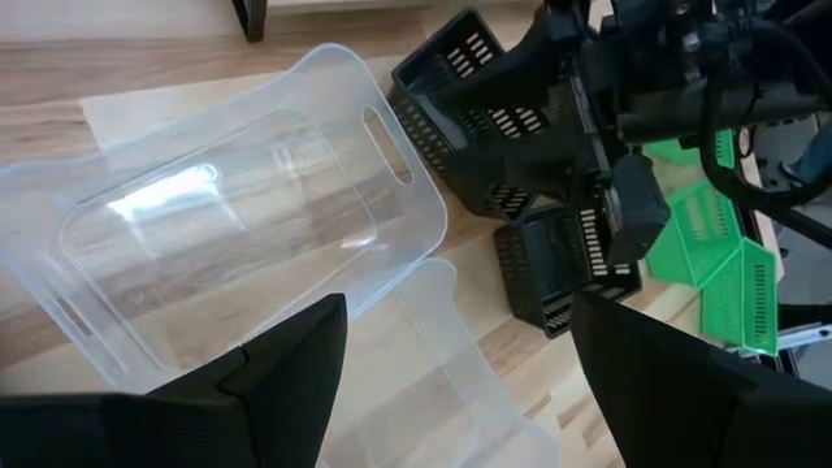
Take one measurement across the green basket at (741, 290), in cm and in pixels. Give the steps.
True size ~ 15.5 cm
Edges: (738, 344), (743, 239)
Apparent size = sqrt((743 - 738)**2 + (344 - 239)**2) = 105 px
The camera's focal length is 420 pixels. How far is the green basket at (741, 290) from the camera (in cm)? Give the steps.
Distance = focal length * true size / apparent size = 420 * 15.5 / 105 = 62.0 cm
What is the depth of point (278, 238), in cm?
30.1
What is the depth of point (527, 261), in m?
0.366
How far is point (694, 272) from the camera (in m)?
0.542
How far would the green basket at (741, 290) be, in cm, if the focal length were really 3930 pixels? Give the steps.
Distance = focal length * true size / apparent size = 3930 * 15.5 / 105 = 580.1 cm
